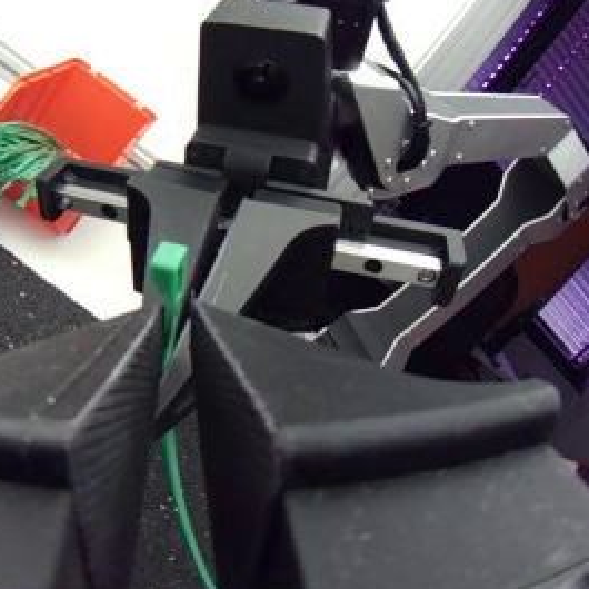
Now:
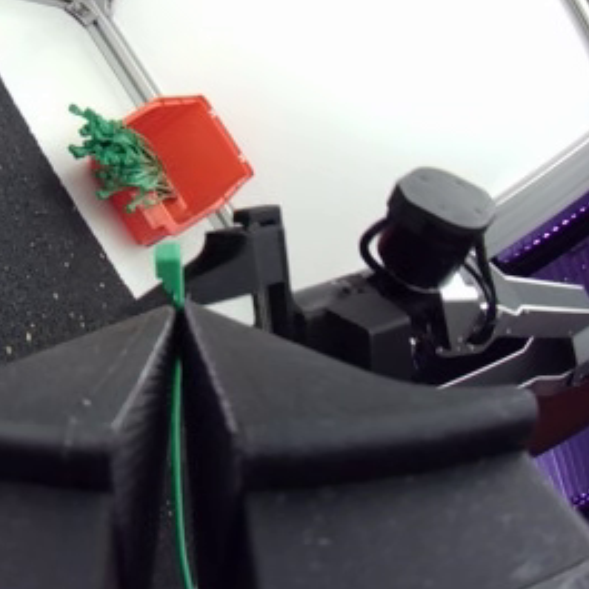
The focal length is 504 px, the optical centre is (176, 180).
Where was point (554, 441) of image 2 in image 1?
[570, 271]
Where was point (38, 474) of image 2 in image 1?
on the gripper
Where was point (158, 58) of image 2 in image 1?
[24, 37]
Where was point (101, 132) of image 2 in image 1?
out of view
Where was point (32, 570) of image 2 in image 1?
on the gripper
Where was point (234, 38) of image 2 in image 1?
out of view
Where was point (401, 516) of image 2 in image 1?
on the gripper
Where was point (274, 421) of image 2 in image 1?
on the gripper
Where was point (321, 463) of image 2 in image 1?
on the gripper
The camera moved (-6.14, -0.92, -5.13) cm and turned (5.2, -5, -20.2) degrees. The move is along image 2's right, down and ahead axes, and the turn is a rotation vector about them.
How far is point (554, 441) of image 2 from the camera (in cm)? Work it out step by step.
Match in image 1: (570, 271)
Lens distortion: too large to triangulate
Depth by eye ≈ 153.1 cm
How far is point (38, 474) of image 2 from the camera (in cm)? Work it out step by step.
Match in image 1: it moves with the camera, so can't triangulate
Depth by eye ≈ 3.6 cm
